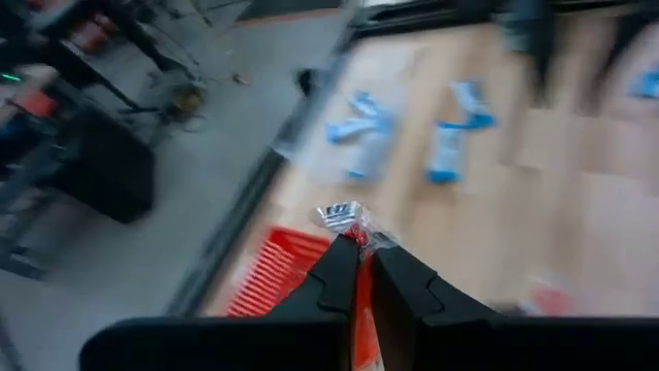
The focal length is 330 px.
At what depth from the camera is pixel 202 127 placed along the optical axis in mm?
2543

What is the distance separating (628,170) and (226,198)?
190.0 cm

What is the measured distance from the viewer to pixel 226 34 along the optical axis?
3352mm

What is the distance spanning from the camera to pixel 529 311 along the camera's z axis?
0.298 meters

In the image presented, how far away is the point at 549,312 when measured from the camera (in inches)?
11.45

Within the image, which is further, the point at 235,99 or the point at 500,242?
the point at 235,99

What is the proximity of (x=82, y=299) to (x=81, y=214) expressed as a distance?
86.4 cm

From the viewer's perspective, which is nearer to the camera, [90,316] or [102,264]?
[90,316]

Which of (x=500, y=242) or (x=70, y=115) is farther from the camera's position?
(x=70, y=115)

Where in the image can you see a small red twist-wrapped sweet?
(362, 296)

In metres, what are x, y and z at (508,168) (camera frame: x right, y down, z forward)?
(0.203, -0.024, 0.383)

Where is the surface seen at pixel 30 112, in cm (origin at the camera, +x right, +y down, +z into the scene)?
(-184.8, -46.6, 202.0)

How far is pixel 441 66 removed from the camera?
0.524m

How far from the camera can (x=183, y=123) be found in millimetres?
2706

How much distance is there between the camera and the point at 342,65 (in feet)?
2.101

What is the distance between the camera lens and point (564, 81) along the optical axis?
16.26 inches

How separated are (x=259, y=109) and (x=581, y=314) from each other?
2295 millimetres

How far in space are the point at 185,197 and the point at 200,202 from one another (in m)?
0.156
